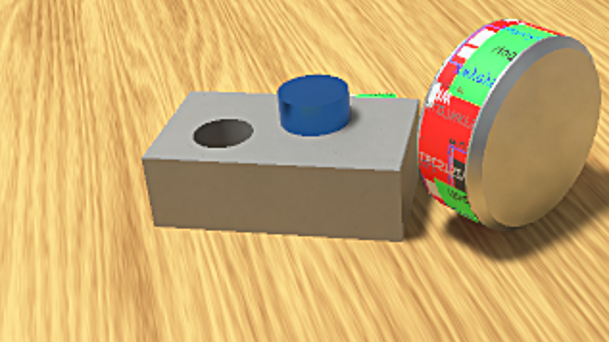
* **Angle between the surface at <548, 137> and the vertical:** 0 degrees
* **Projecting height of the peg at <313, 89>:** 1.5 centimetres
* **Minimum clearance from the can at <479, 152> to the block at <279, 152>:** 0.6 centimetres
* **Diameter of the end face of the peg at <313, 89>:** 3.2 centimetres
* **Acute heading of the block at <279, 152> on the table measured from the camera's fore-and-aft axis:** 74 degrees
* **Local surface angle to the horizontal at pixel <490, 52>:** 22 degrees
